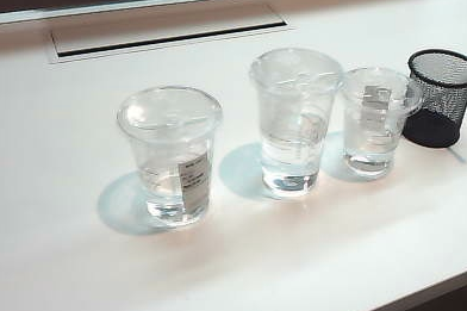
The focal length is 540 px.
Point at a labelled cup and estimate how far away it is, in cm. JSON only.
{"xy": [169, 123], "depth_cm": 49.9}
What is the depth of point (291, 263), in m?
0.534
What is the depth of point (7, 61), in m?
0.789
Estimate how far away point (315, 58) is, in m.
0.566
